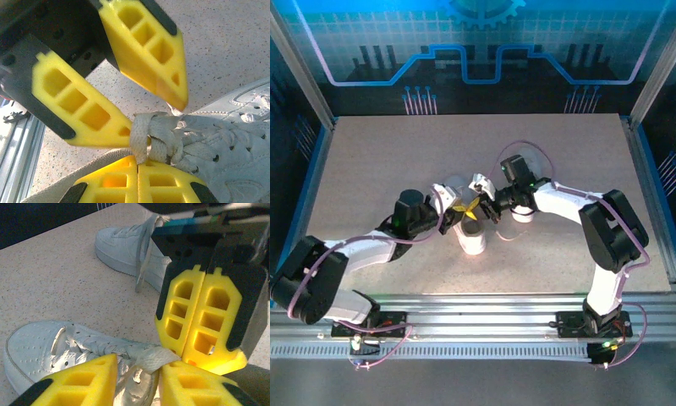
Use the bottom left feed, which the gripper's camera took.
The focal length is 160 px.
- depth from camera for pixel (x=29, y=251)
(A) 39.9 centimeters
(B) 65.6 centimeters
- (A) 39.9 centimeters
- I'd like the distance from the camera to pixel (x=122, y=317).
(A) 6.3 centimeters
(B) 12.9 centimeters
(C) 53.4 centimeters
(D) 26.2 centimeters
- (D) 26.2 centimeters
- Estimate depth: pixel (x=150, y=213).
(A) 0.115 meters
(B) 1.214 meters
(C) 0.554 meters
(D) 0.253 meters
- (C) 0.554 meters
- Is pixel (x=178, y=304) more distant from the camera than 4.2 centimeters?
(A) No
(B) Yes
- (B) Yes
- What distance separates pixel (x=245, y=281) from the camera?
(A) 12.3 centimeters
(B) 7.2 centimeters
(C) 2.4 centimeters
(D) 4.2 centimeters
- (B) 7.2 centimeters
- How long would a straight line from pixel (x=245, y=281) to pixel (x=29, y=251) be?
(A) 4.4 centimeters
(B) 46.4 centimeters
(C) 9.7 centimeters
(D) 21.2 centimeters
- (B) 46.4 centimeters
